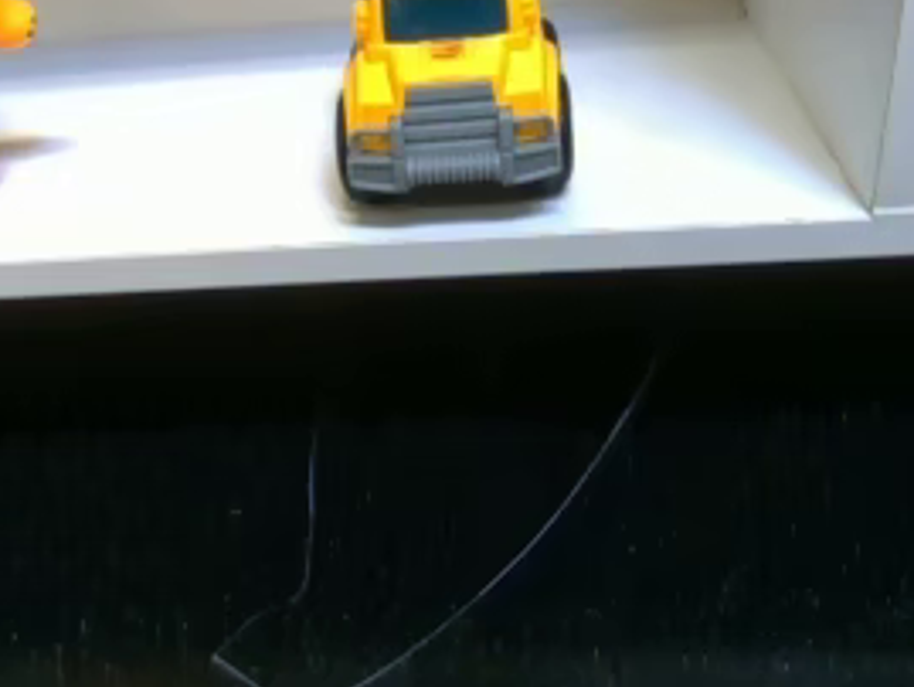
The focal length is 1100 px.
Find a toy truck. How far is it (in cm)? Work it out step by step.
Pixel: (453, 110)
Opposite edges: (353, 47), (557, 38)
Size in pixels = sqrt((557 - 353)^2 + (47 - 38)^2) = 204 px
Actual size ≈ 5.4 cm
Distance from the camera = focal length * actual size / size in pixels = 1100 * 5.4 / 204 = 29.1 cm
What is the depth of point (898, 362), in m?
0.38
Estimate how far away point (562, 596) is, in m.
0.31
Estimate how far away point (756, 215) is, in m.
0.29
